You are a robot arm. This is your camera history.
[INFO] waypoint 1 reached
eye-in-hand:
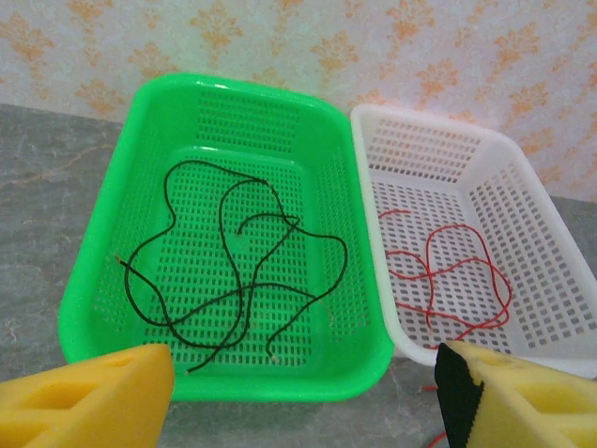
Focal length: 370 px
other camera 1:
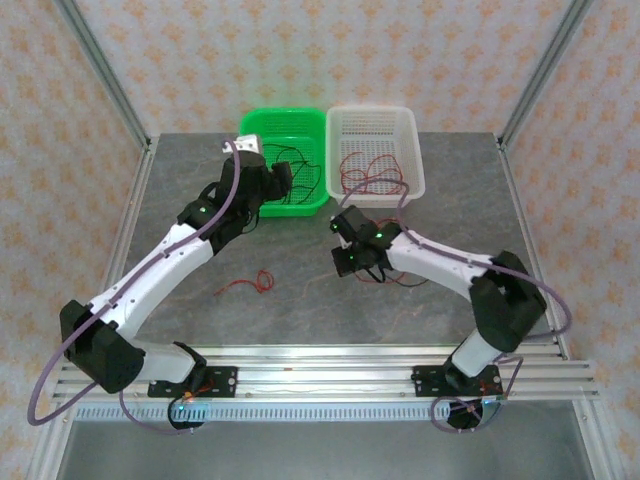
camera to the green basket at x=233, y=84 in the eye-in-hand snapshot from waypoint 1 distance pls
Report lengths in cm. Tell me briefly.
46.7 centimeters, roughly.
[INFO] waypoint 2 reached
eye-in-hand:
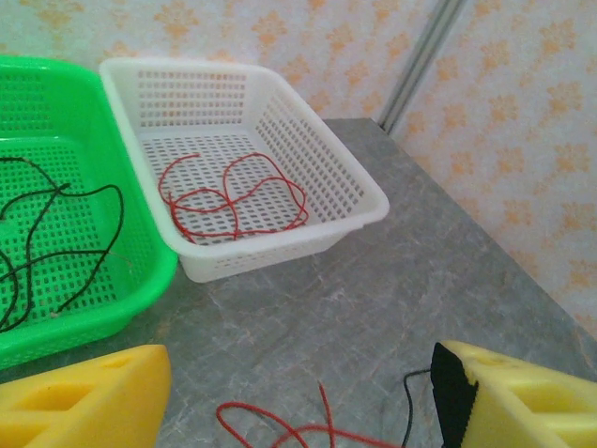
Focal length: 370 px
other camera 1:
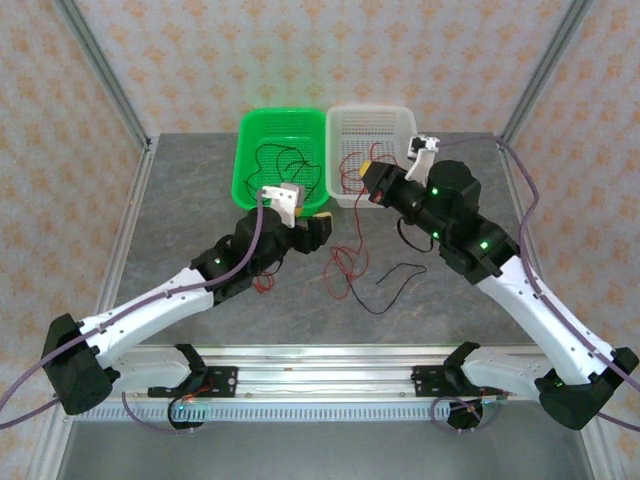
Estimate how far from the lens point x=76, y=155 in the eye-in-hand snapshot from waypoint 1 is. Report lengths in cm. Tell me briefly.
Depth: 46.1 centimeters.
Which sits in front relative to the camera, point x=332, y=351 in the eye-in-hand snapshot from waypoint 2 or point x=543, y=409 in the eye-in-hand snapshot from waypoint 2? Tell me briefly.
The closer one is point x=543, y=409 in the eye-in-hand snapshot from waypoint 2.
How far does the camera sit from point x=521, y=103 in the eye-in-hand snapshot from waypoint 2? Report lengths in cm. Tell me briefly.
62.8 centimeters, roughly.
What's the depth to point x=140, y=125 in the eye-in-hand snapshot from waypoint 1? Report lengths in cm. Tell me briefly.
Its depth is about 39.0 centimeters.
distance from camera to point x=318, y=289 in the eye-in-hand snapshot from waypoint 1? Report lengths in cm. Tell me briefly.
Maybe 42.8 centimeters.
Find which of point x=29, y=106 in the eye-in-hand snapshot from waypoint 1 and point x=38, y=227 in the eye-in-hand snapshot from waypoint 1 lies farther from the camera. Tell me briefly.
Point x=29, y=106 in the eye-in-hand snapshot from waypoint 1 is the farther one.
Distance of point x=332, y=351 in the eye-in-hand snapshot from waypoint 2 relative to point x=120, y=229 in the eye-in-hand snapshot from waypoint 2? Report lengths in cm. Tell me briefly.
25.4 centimeters or so.
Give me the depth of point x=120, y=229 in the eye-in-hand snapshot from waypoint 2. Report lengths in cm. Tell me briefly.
About 35.9 centimeters from the camera.
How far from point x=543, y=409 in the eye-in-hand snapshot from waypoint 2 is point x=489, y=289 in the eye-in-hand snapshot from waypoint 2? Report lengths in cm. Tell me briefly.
It's about 54.0 centimeters.
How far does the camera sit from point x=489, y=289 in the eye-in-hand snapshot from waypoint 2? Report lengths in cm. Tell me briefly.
Estimated at 55.1 centimeters.
